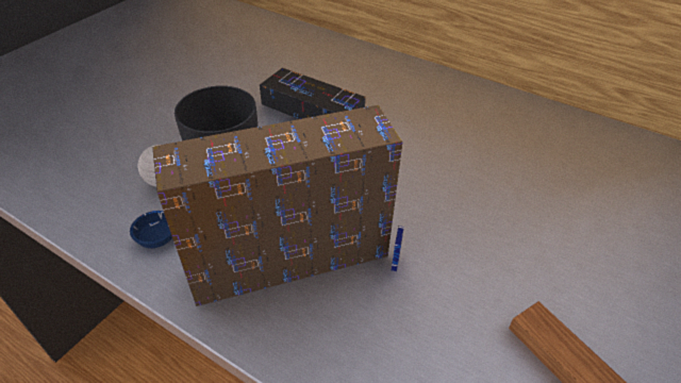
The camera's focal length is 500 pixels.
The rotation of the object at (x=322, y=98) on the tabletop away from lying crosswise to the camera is 31 deg.
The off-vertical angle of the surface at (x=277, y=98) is 1 deg.
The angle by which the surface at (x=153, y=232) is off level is 0 deg.
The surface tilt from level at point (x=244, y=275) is 90 deg.
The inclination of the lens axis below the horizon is 45 deg.
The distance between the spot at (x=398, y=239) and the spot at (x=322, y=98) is 33.6 cm.
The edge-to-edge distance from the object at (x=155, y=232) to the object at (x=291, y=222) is 4.3 cm.
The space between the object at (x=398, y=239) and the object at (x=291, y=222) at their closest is 0.7 cm.
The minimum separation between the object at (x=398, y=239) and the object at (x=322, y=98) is 25.4 cm.
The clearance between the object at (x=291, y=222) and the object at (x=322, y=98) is 18.9 cm.
